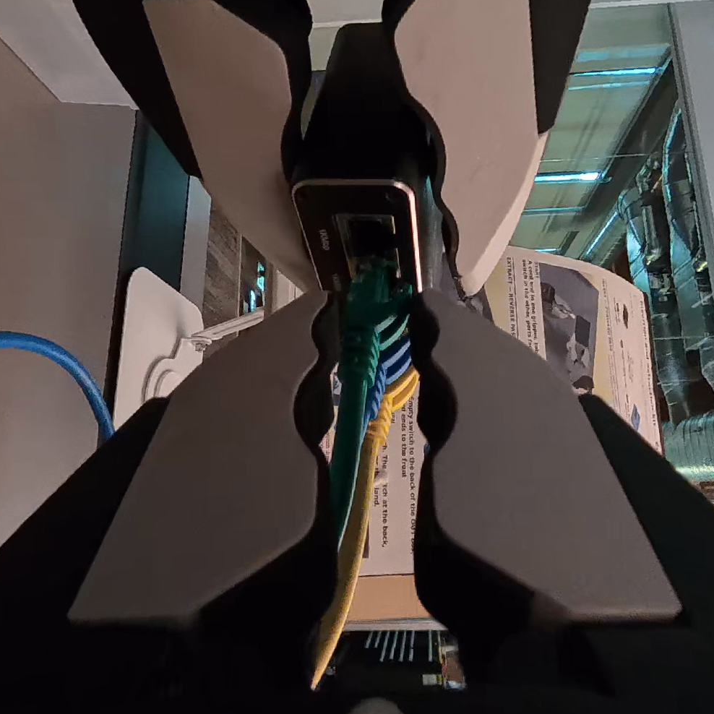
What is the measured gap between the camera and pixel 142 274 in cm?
51.5

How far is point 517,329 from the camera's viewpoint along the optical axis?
1.702 feet

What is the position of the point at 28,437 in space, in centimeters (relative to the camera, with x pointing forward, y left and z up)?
(37.9, 20.4, -4.9)

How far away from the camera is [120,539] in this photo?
75 millimetres

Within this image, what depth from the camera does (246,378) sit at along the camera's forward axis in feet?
0.330

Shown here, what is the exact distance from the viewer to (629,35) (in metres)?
3.212

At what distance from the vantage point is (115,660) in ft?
0.205

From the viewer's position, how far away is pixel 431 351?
0.347 ft

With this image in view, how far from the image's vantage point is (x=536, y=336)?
1.718ft

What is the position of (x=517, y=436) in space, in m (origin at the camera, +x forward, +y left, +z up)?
(0.087, -0.024, -0.012)
